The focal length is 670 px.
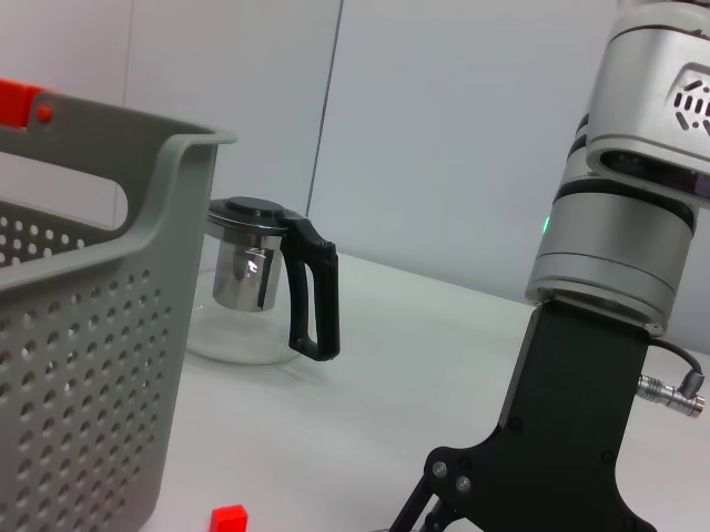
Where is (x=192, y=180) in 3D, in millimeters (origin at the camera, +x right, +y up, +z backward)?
(-62, 36, -268)

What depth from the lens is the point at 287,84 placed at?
0.839 m

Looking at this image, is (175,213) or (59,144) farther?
(59,144)

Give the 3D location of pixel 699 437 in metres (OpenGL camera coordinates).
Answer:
(0.295, -0.140, -0.572)

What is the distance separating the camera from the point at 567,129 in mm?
838

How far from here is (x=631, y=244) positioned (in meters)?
0.266

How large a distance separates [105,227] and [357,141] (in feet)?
1.982

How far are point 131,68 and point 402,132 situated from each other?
0.401 meters

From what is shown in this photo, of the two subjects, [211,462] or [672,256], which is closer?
[672,256]

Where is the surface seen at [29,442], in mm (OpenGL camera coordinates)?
(-101, -55, -217)

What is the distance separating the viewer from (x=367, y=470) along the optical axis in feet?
1.392

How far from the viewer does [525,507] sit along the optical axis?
0.873 ft

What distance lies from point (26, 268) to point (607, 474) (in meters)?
0.218

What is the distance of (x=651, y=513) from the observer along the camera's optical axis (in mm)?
439

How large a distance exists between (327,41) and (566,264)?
2.285 feet

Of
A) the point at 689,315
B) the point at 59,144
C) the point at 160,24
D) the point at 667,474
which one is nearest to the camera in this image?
the point at 59,144

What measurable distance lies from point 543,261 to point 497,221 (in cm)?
61.9

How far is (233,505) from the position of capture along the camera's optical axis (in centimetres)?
34.1

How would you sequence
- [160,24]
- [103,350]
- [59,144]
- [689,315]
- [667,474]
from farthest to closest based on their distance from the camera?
[689,315] → [160,24] → [667,474] → [59,144] → [103,350]

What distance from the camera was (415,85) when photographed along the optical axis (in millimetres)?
884

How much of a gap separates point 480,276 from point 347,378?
41.2cm

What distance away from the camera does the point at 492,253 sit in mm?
903

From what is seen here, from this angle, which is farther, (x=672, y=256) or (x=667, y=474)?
(x=667, y=474)
